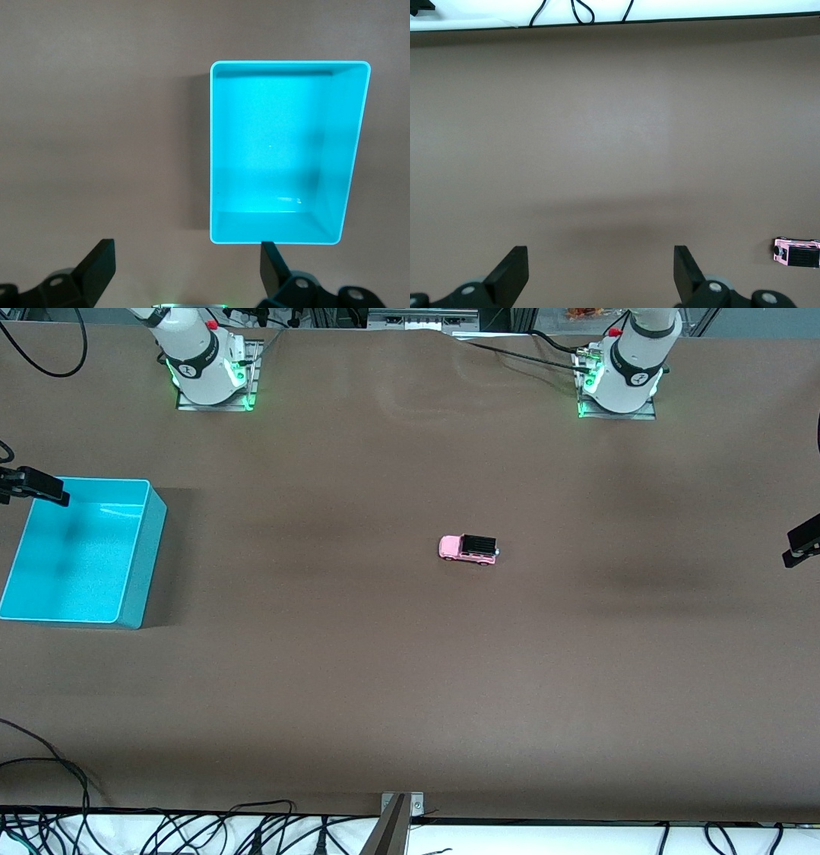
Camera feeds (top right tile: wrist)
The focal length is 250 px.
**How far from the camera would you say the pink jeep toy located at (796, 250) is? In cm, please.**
53.5 cm, roughly.

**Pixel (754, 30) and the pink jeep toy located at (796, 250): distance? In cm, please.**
Estimated: 51.6 cm.

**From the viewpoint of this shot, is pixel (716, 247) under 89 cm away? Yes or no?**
yes

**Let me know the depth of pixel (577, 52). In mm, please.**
Roughly 588 mm.

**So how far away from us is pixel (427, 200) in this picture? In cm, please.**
Around 58.1 cm.

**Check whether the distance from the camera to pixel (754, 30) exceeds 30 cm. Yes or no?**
yes

